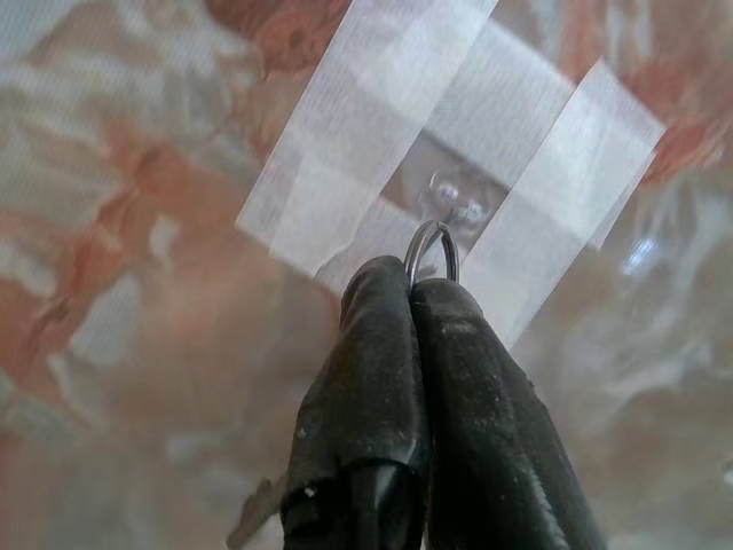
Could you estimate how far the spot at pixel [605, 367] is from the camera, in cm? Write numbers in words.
Sixteen centimetres.
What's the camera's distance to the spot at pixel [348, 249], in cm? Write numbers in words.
Thirteen centimetres.
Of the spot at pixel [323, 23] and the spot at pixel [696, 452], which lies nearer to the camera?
The spot at pixel [323, 23].
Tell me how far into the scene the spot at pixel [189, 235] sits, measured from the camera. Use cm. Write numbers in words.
Thirteen centimetres.
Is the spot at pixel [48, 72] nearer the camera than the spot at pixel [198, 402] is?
Yep.
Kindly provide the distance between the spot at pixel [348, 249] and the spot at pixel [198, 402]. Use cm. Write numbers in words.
Seven centimetres.
